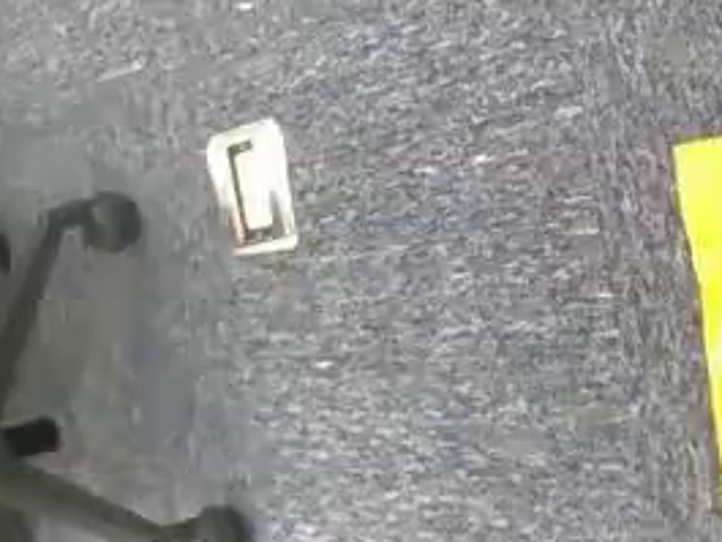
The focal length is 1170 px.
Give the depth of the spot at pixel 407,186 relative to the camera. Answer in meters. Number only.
0.799
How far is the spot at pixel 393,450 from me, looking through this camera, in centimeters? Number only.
86.6
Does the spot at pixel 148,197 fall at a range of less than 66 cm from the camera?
nope
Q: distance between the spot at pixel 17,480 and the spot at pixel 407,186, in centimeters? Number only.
53.0
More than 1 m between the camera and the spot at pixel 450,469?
nope
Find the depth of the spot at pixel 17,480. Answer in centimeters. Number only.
112.0
